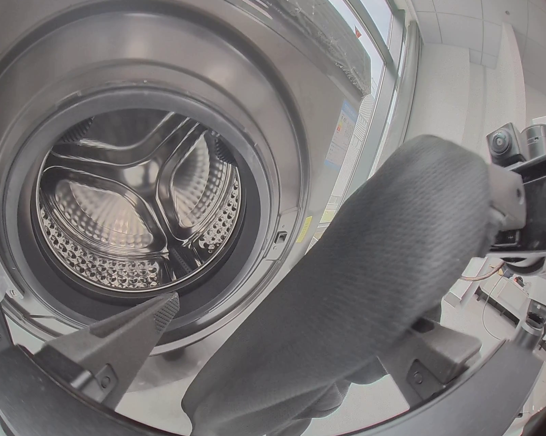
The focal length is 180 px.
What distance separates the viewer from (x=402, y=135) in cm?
163.8

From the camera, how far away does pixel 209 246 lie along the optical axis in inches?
19.87

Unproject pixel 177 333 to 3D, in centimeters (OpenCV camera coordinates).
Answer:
(-15.8, 20.3, 24.7)

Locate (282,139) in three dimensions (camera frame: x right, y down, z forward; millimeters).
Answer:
(13, -97, 205)

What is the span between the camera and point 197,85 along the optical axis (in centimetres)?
11.9

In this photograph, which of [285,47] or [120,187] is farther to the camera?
[120,187]

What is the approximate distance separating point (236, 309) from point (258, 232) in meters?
0.172

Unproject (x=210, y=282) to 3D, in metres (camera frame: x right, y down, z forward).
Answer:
(-0.111, 0.118, 0.300)

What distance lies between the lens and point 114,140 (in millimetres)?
265

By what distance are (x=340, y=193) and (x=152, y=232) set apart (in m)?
1.777

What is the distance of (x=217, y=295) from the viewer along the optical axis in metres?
0.269

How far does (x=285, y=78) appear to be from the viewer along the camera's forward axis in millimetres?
157

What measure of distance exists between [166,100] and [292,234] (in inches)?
10.49

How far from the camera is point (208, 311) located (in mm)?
264

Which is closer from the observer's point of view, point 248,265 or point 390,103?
point 248,265

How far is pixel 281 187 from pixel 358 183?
6.092 feet

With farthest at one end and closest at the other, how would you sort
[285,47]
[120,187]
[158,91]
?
[120,187] → [285,47] → [158,91]

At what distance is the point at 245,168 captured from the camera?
0.200m

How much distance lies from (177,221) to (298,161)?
0.401 metres

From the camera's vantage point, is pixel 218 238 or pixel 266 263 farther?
pixel 218 238

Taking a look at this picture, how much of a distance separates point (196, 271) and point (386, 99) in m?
2.263

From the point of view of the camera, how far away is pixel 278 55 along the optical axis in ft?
0.449

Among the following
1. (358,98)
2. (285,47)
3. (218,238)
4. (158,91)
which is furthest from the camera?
(218,238)
